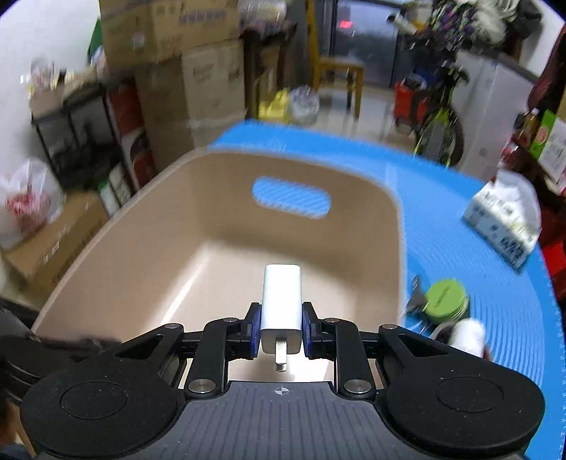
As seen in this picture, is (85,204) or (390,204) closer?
(390,204)

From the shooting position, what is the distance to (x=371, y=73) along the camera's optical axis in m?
2.385

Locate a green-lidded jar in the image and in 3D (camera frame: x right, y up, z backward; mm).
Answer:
(447, 299), at (170, -52, -232)

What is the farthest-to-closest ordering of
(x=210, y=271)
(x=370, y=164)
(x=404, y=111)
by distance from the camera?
(x=404, y=111) > (x=370, y=164) > (x=210, y=271)

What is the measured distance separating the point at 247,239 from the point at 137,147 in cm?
91.8

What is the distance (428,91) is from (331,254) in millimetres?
1380

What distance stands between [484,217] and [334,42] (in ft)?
9.484

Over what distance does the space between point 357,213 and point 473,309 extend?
19.5 cm

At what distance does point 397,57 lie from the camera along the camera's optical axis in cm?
212.4

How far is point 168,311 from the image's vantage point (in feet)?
0.816

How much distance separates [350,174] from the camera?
0.219 meters

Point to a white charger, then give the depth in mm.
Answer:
[282,301], 131 mm

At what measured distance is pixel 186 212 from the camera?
25.6 centimetres

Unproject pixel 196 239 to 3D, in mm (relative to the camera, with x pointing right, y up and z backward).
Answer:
(-97, 11, -287)

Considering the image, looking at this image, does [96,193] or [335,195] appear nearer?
[335,195]

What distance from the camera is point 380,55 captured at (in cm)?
217.8

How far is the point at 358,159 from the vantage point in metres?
0.462

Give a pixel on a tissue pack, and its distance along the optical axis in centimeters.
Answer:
(505, 226), 29.1 centimeters

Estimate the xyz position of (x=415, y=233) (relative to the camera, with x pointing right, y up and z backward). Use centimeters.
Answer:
(18.6, 2.2, -33.8)

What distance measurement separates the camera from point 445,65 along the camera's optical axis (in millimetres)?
521

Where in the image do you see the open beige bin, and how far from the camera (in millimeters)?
(219, 226), 297 millimeters
